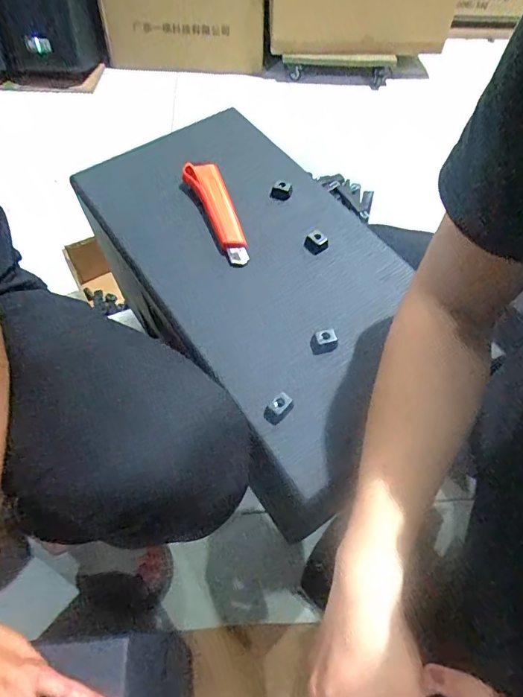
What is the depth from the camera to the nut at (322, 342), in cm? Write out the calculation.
Edges: (310, 342), (338, 342)
True span across the line of sight ≈ 2.7 cm
Span in pixels = 338 − 310 = 28 px
Focal length ≈ 460 px
Depth = focal length × true span / span in pixels = 460 × 2.7 / 28 = 44.4 cm
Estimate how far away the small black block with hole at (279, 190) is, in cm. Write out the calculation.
Edges: (270, 191), (292, 191)
True span across the line of sight ≈ 2.6 cm
Span in pixels = 292 − 270 = 22 px
Depth = focal length × true span / span in pixels = 460 × 2.6 / 22 = 54.4 cm
